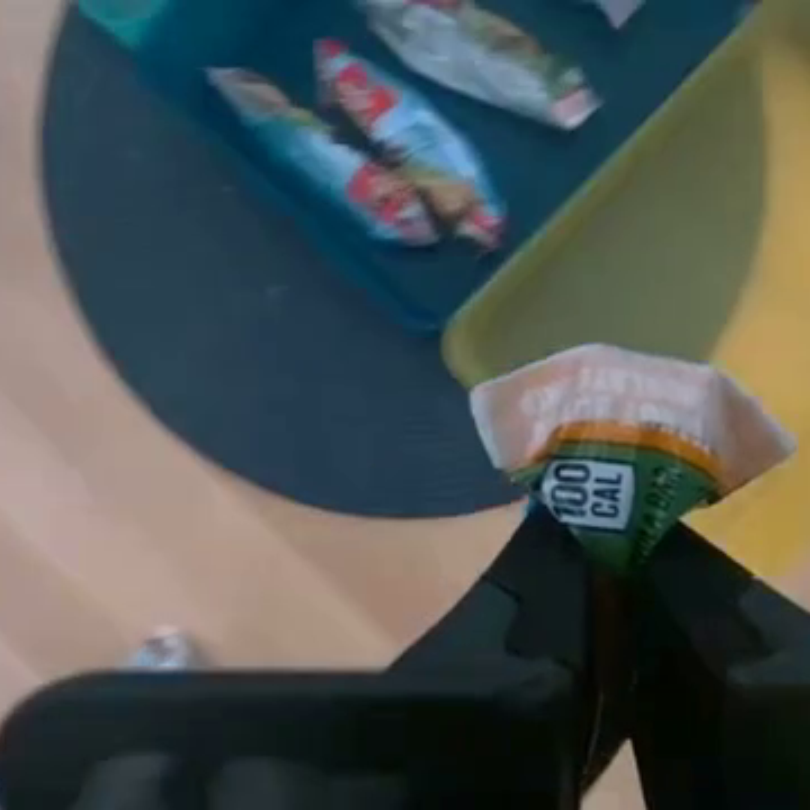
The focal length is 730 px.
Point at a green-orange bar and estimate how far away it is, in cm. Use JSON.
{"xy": [622, 451], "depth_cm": 9.0}
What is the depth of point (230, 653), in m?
0.39
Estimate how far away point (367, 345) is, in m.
0.40
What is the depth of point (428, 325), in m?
0.39
